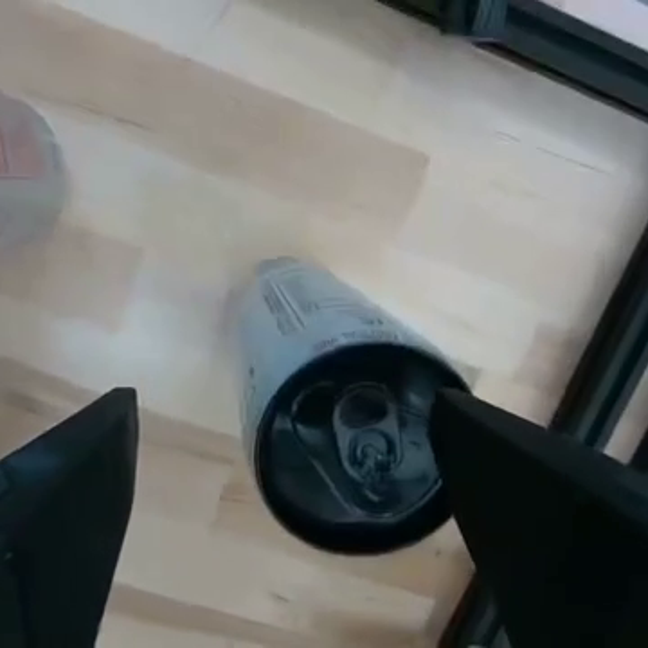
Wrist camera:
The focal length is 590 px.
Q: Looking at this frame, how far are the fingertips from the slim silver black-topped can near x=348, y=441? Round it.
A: 0.03 metres
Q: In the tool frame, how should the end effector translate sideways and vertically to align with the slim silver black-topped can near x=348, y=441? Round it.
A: 0.01 metres to the right, 0.02 metres down
